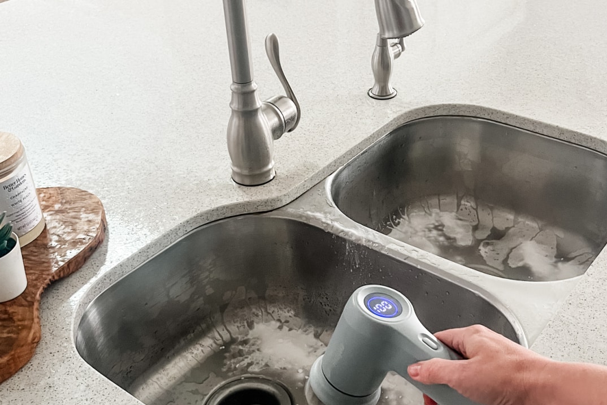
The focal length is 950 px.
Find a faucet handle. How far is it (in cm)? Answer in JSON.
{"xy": [284, 80], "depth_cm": 115.7}
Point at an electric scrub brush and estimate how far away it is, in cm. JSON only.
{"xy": [407, 343], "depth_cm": 87.1}
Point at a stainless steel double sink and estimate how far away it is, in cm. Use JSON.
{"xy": [308, 267], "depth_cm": 120.9}
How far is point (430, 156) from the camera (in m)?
1.437
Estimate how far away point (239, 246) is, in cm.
119.4
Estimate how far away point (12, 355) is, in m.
0.919
